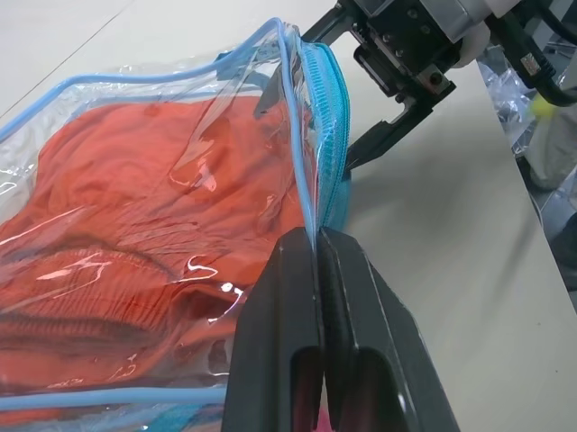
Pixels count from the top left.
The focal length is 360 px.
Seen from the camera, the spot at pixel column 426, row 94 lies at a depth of 19.1 cm.
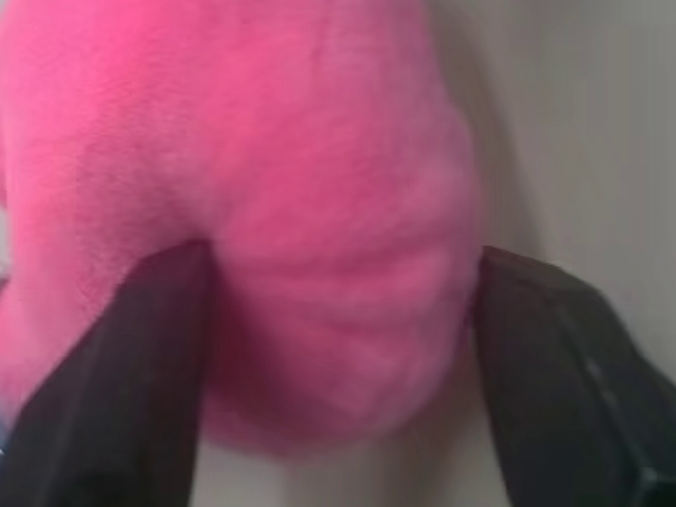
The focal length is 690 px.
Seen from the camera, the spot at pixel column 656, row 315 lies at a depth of 10.8 cm.
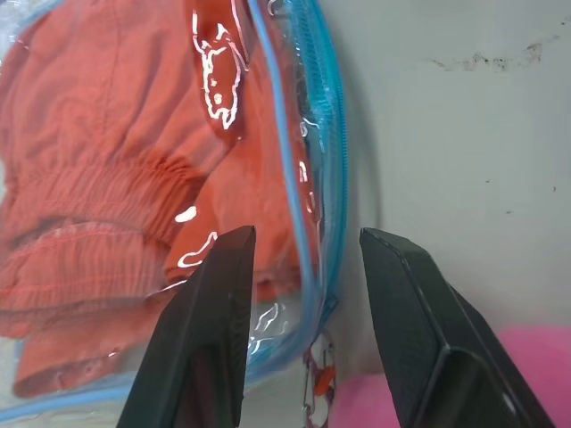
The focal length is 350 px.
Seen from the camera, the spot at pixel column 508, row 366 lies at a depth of 6.1 cm.
